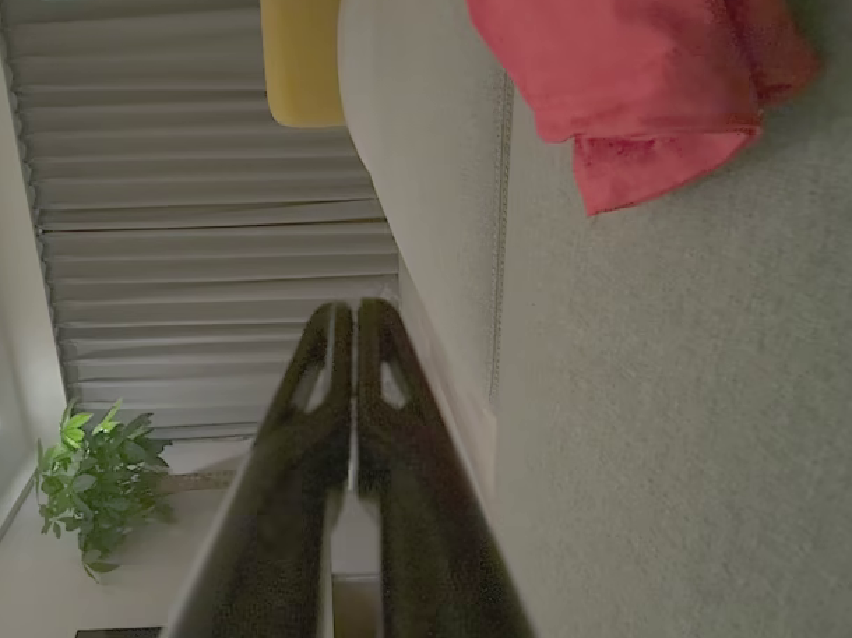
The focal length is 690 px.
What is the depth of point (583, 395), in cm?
27.7
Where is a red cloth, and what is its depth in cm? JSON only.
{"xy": [629, 9], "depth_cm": 15.4}
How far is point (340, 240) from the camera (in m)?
3.871
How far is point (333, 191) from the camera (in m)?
3.779
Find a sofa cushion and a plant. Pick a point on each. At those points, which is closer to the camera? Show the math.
Sofa cushion: pixel (442, 97), depth ≈ 66.2 cm
Plant: pixel (101, 469), depth ≈ 331.4 cm
Depths: 66.2 < 331.4
Closer to the camera: sofa cushion
